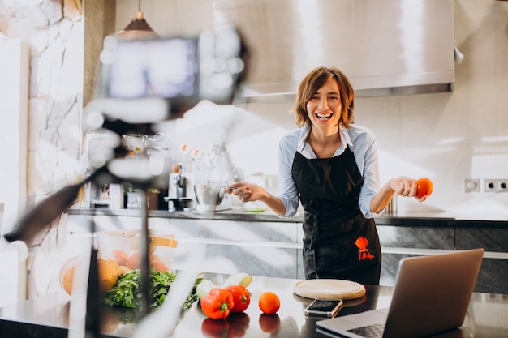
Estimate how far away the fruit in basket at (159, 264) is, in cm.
69.1
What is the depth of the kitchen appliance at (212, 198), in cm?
292.2
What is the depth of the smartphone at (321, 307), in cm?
107.3
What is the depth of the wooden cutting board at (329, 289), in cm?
123.5
